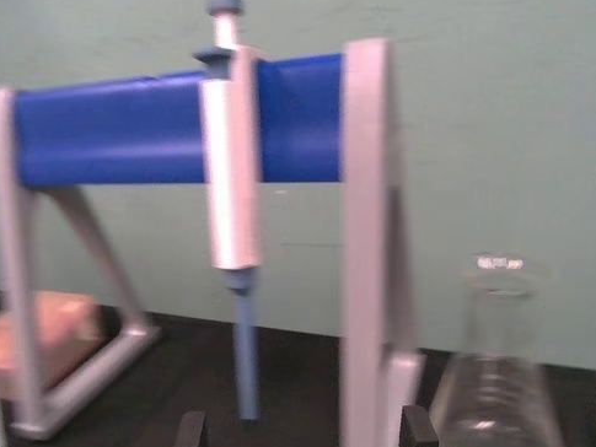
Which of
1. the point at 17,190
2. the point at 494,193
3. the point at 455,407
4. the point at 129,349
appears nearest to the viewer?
the point at 455,407

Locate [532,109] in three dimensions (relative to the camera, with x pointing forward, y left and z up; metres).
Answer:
(0.563, -0.263, 0.127)

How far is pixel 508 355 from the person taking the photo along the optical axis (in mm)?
259

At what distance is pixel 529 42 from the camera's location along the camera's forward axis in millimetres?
542

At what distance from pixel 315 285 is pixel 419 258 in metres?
0.182

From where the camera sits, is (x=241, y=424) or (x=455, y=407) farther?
(x=241, y=424)

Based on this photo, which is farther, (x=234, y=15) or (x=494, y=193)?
(x=494, y=193)

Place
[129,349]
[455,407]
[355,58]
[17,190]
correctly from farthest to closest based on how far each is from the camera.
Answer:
[129,349] > [17,190] > [455,407] > [355,58]

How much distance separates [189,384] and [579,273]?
48.7 cm

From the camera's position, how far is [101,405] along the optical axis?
16.42 inches

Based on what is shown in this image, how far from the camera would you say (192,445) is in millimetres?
154

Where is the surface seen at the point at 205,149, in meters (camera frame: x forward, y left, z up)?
(0.298, 0.057, 0.045)

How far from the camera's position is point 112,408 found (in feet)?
1.353

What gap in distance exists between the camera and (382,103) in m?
0.251

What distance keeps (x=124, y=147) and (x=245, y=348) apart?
15.6cm

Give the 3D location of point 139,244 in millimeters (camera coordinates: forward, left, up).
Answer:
(898, 299, -41)

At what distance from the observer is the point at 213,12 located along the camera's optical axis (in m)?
0.263

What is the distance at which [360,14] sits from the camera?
60.0 cm

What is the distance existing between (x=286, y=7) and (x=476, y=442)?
0.552 metres

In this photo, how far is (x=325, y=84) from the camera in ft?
0.870

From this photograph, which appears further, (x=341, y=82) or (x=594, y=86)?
(x=594, y=86)

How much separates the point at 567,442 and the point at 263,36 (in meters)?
0.568

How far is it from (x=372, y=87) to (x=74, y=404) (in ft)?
1.192
